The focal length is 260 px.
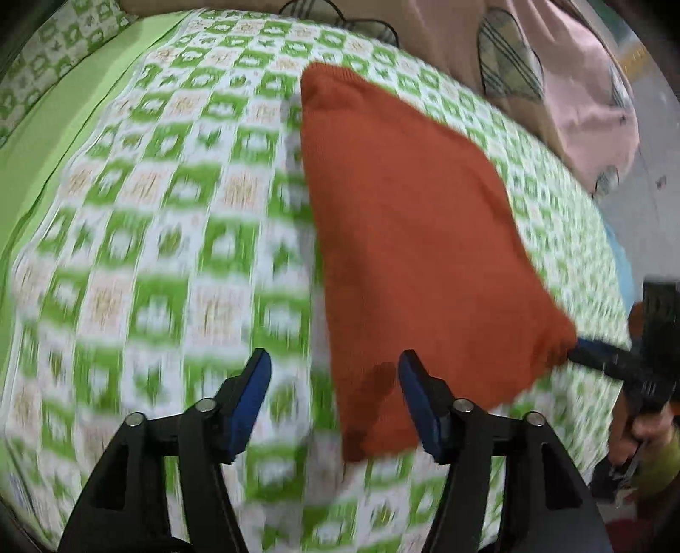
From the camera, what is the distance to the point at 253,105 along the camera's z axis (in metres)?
0.190

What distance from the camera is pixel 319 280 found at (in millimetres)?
172

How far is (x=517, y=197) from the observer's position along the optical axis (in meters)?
0.302

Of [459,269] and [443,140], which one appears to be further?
[443,140]

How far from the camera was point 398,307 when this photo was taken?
145mm

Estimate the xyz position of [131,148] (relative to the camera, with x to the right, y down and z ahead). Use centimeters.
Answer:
(-16.6, -11.2, 14.4)

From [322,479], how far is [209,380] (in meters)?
0.089

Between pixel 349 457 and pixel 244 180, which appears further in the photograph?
pixel 244 180

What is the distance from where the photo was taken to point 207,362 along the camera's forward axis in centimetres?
13.1

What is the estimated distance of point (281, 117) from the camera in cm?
19.8

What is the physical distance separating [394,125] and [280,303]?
0.615 feet

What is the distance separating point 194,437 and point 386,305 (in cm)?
11.3

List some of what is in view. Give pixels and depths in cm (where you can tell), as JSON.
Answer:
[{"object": "green-and-white checked bedspread", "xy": [170, 238], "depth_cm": 14.4}, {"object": "folded rust-orange knitted garment", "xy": [408, 238], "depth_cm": 16.2}, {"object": "checked pillow", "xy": [55, 55]}]

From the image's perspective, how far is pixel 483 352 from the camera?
0.167 metres

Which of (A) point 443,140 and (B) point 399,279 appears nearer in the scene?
(B) point 399,279

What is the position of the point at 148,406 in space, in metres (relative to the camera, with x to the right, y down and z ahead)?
(-0.105, 0.068, 0.109)

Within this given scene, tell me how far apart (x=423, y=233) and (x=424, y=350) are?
77 millimetres

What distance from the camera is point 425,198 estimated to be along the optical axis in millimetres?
180
